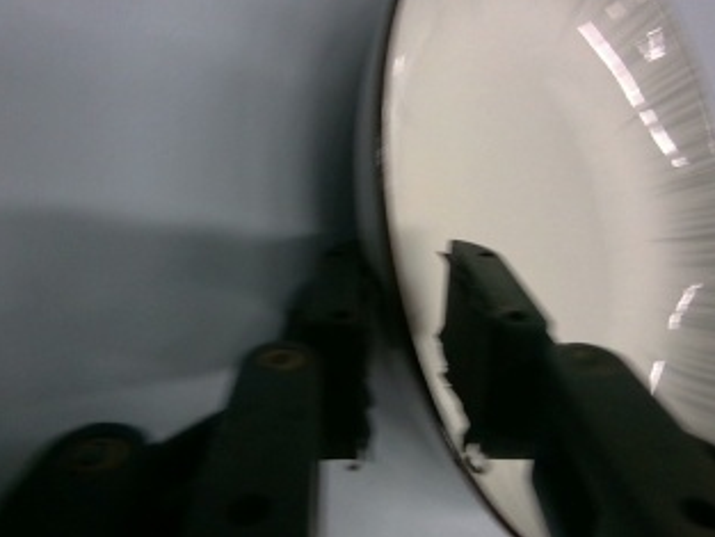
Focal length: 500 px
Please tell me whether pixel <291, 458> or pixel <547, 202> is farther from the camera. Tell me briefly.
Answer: Between pixel <291, 458> and pixel <547, 202>, the object deeper in the scene is pixel <547, 202>.
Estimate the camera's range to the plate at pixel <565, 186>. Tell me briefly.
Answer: Measured from the camera, the plate at pixel <565, 186> is 0.174 metres away.
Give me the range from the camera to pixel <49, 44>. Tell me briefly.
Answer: Along the camera's viewing axis, pixel <49, 44> is 0.091 metres out.
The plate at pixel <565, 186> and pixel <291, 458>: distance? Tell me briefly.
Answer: The vector from the plate at pixel <565, 186> to pixel <291, 458> has a length of 0.154 metres.
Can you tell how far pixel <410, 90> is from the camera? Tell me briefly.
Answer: Measured from the camera, pixel <410, 90> is 0.122 metres away.
